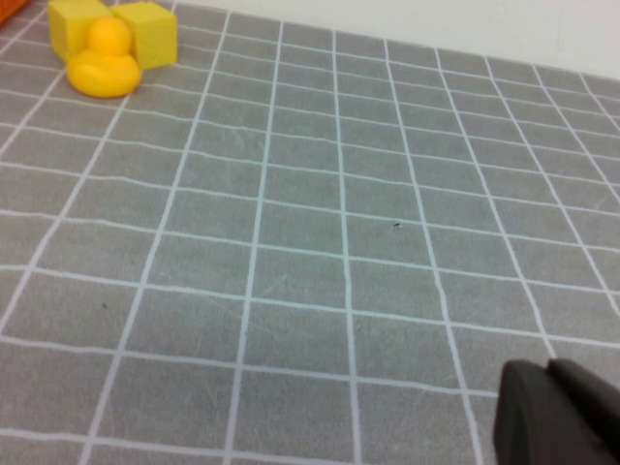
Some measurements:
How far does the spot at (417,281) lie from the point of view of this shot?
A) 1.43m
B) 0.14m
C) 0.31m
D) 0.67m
C) 0.31m
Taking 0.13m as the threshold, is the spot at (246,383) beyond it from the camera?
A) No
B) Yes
B) Yes
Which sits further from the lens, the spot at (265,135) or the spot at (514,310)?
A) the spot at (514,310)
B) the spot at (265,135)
B) the spot at (265,135)
